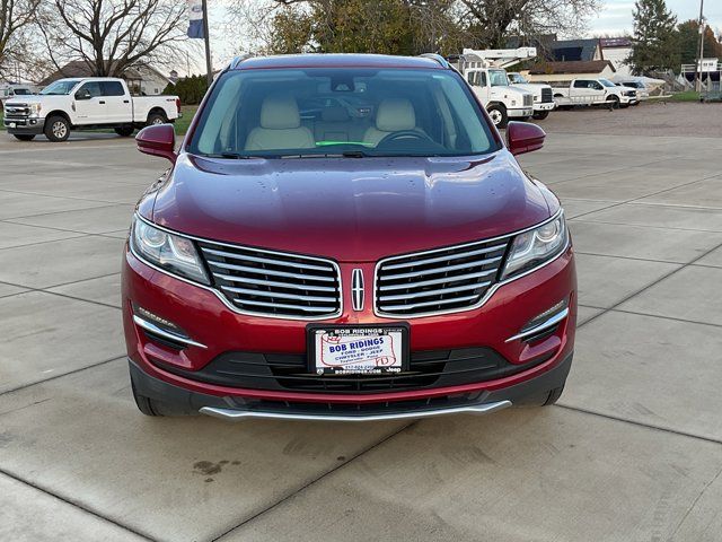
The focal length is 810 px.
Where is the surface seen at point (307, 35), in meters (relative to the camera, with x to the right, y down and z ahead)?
(-2.37, -10.40, 35.91)

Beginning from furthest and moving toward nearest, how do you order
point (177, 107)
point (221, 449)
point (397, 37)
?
point (397, 37), point (177, 107), point (221, 449)

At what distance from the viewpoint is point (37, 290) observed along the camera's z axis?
240 inches

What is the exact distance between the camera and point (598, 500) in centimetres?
301

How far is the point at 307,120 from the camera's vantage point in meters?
4.40

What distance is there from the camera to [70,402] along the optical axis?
3959mm

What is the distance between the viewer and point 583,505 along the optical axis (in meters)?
2.98

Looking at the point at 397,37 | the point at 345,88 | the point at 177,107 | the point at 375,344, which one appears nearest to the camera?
the point at 375,344

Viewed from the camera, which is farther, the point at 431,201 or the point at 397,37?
the point at 397,37

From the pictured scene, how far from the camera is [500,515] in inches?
115

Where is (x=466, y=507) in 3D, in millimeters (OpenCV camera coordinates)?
(386, 864, 2969)

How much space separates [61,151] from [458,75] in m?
18.1

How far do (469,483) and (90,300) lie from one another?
3.56 meters

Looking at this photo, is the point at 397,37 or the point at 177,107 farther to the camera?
the point at 397,37

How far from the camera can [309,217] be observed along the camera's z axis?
3.08 meters

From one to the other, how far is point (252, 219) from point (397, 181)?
733mm

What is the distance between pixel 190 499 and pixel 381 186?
1460 millimetres

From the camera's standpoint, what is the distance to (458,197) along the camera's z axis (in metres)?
3.30

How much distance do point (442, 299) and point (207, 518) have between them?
1155 millimetres

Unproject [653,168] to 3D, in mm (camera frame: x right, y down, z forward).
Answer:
(5289, -1844, 14664)

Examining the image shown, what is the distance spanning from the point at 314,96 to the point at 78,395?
2033mm

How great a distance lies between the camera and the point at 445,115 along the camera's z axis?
453cm

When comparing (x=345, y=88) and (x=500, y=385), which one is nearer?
(x=500, y=385)
